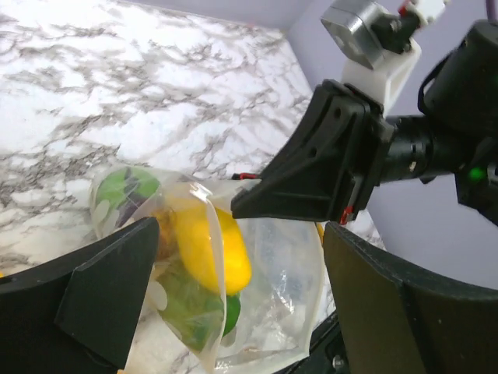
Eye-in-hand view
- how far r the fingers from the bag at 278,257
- 17.1 in.
